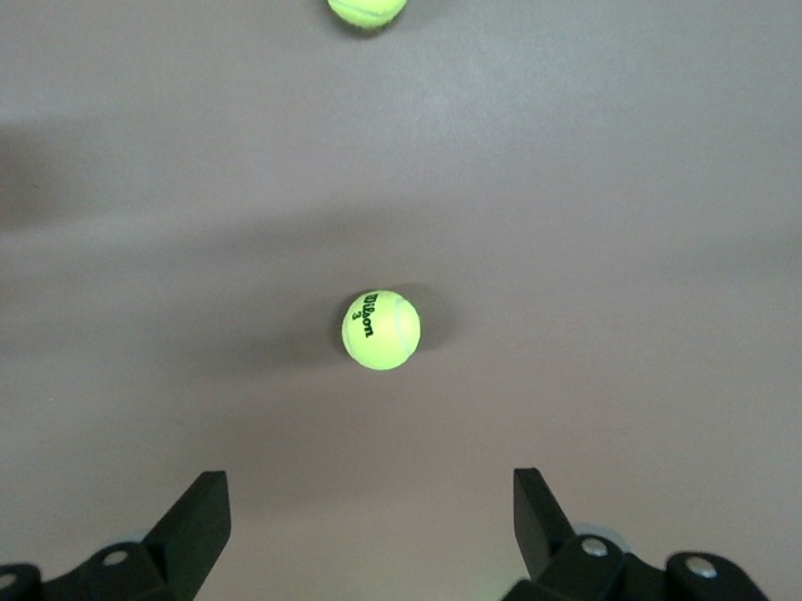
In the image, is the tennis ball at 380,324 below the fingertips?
no
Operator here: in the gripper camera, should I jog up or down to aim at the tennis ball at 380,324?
up
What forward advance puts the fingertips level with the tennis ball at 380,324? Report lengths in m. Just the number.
0.241
